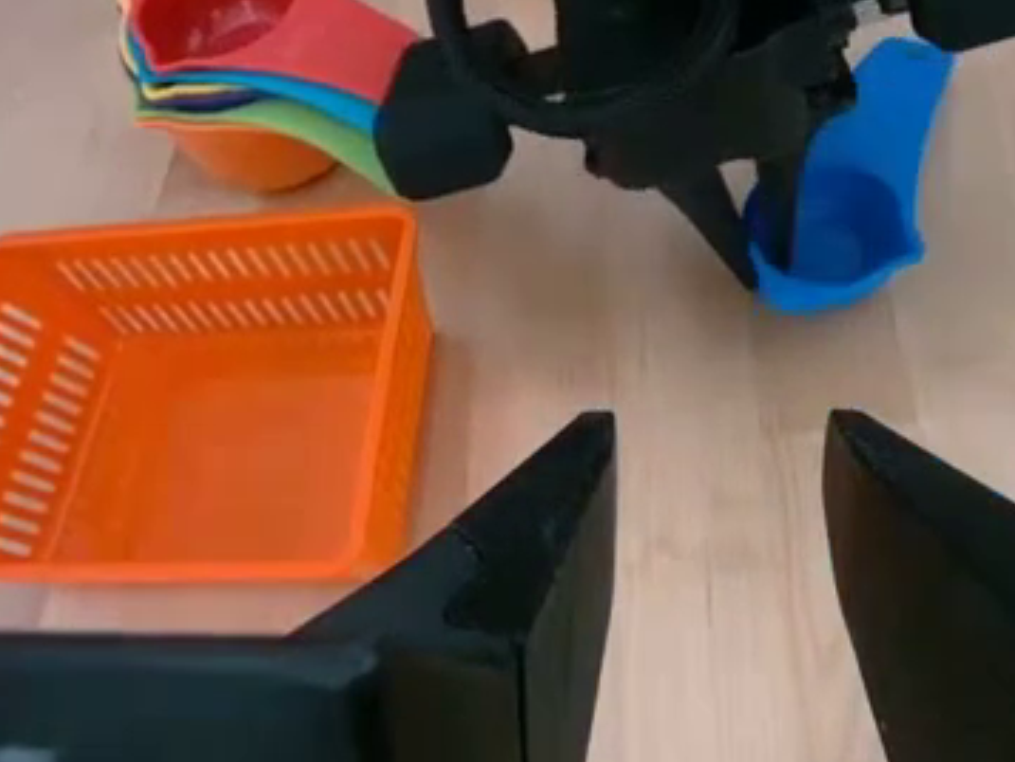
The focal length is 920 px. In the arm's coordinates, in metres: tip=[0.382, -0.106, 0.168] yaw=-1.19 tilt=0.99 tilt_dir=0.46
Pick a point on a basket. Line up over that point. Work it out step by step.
Basket: pixel (140, 405)
Going straight down, the gripper lands at: (754, 729)
Offset right in the picture ≈ -0.209 m
Offset up in the picture ≈ 0.110 m
Picture right, in the arm's axes = (cos(yaw), sin(yaw)) = (cos(-1.19), sin(-1.19)) = (0.372, -0.928)
Picture up, in the arm's axes = (-sin(yaw), cos(yaw)) = (0.928, 0.372)
Move = offset right · picture right + offset up · picture up = -0.209 · (0.372, -0.928) + 0.110 · (0.928, 0.372) = (0.024, 0.235) m
Goal = tip + move = (0.382, -0.106) + (0.024, 0.235) = (0.406, 0.129) m
Distance to move = √(0.024² + 0.235²) = 0.236 m
Lined up to begin with (within 0.02 m)? 0.236 ≥ 0.02, so no
